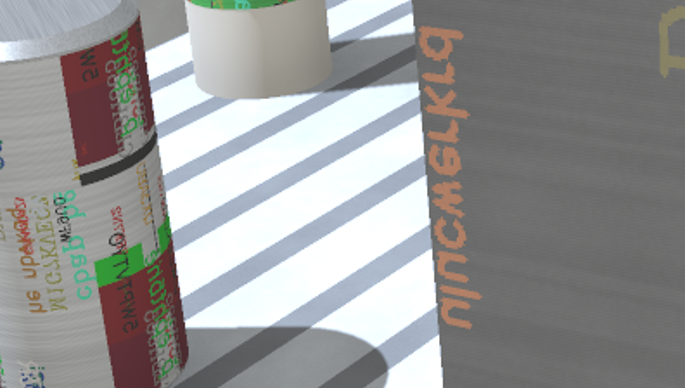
<question>In this picture, how far from the camera is point (75, 37)?</question>
<answer>Approx. 53.4 centimetres.</answer>
<question>Q: distance between the can at pixel (52, 196) and point (230, 16)?</question>
<answer>Approx. 27.0 centimetres.</answer>
<question>For this image, determine the depth of the can at pixel (52, 196).</question>
<answer>Approx. 54.5 centimetres.</answer>
